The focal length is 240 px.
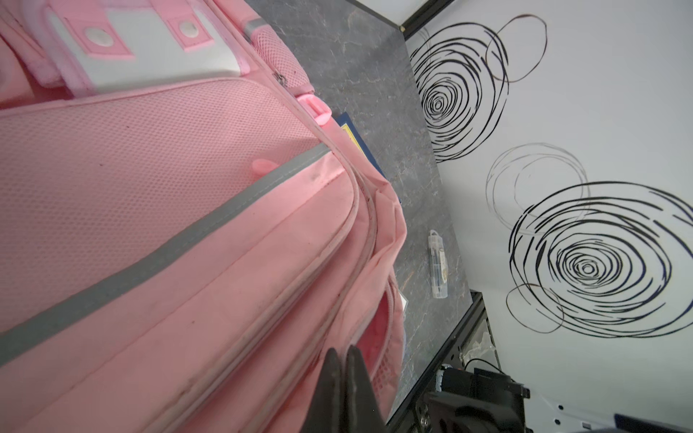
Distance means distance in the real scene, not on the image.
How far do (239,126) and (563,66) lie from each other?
65.3 cm

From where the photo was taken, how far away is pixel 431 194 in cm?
59.7

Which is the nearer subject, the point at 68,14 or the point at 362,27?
the point at 68,14

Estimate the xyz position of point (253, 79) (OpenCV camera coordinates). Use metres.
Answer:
(-0.085, -0.123, 0.225)

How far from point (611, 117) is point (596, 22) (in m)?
0.168

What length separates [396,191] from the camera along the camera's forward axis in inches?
19.60

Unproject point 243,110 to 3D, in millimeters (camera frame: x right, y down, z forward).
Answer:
(-85, -87, 204)

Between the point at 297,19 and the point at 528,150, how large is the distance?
553 millimetres

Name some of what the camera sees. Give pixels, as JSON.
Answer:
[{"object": "small clear case", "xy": [437, 265]}]

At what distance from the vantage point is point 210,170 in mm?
172

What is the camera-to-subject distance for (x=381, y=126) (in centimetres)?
50.0

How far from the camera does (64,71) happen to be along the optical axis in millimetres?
144

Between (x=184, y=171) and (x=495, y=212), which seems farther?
(x=495, y=212)

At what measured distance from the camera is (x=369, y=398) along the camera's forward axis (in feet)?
0.219

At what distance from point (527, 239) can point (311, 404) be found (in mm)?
699

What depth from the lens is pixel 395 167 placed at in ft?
1.677

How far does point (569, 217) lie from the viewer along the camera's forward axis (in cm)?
53.2

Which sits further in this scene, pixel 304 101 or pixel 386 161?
pixel 386 161
